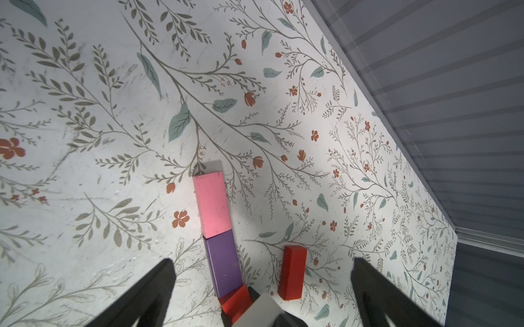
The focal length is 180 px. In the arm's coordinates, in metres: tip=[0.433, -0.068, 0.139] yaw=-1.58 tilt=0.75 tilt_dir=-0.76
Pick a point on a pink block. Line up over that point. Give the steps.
Pink block: pixel (210, 186)
Where the gripper would land: (206, 223)
Offset right in the picture ≈ 0.005 m
Offset up in the picture ≈ 0.033 m
Picture right, in the arm's axes = (cos(yaw), sin(yaw)) = (cos(-1.58), sin(-1.58)) = (-0.009, -1.000)
Picture up, in the arm's axes = (-sin(yaw), cos(yaw)) = (1.000, -0.009)
Move = offset right × picture right + offset up × picture up = 0.005 × (-0.009, -1.000) + 0.033 × (1.000, -0.009) = (0.033, -0.005) m
Target = tip + move = (0.433, -0.068) + (0.033, -0.005) = (0.466, -0.073) m
Distance to move = √(0.033² + (-0.005)²) = 0.033 m
Lined up to begin with (within 0.02 m)? 0.033 ≥ 0.02, so no
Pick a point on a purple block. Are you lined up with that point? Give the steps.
Purple block: pixel (222, 259)
Where the gripper would land: (206, 223)
Offset right in the picture ≈ 0.018 m
Offset up in the picture ≈ -0.038 m
Picture right, in the arm's axes = (cos(yaw), sin(yaw)) = (cos(-1.58), sin(-1.58)) = (-0.009, -1.000)
Picture up, in the arm's axes = (-sin(yaw), cos(yaw)) = (1.000, -0.009)
Move = offset right × picture right + offset up × picture up = 0.018 × (-0.009, -1.000) + (-0.038) × (1.000, -0.009) = (-0.038, -0.018) m
Target = tip + move = (0.433, -0.068) + (-0.038, -0.018) = (0.395, -0.086) m
Distance to move = √((-0.038)² + (-0.018)²) = 0.042 m
Lined up (within 0.02 m)? 0.042 ≥ 0.02, so no
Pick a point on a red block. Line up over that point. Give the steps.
Red block: pixel (295, 252)
Where the gripper would land: (206, 223)
Offset right in the picture ≈ 0.116 m
Offset up in the picture ≈ -0.052 m
Picture right, in the arm's axes = (cos(yaw), sin(yaw)) = (cos(-1.58), sin(-1.58)) = (-0.009, -1.000)
Picture up, in the arm's axes = (-sin(yaw), cos(yaw)) = (1.000, -0.009)
Move = offset right × picture right + offset up × picture up = 0.116 × (-0.009, -1.000) + (-0.052) × (1.000, -0.009) = (-0.053, -0.116) m
Target = tip + move = (0.433, -0.068) + (-0.053, -0.116) = (0.380, -0.184) m
Distance to move = √((-0.053)² + (-0.116)²) = 0.128 m
Lined up to begin with (within 0.02 m)? 0.128 ≥ 0.02, so no
